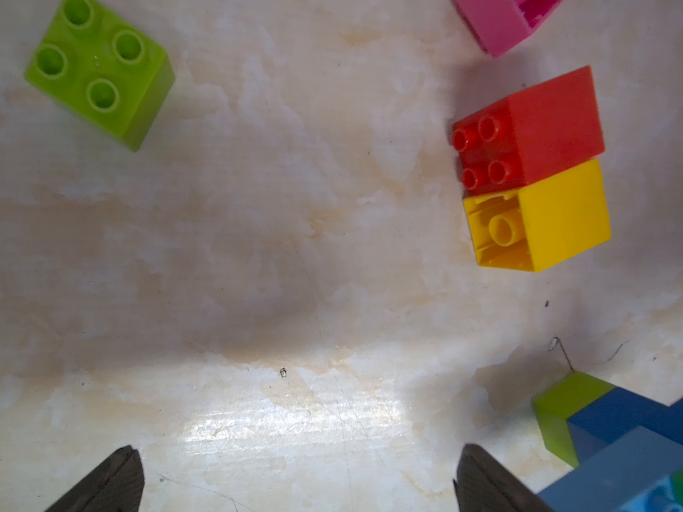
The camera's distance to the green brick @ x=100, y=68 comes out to 10.3 centimetres.
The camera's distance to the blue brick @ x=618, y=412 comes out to 14.7 centimetres.
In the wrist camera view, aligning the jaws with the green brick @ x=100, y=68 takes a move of 6.0 centimetres left and 9.6 centimetres up.
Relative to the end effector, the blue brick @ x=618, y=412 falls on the right.
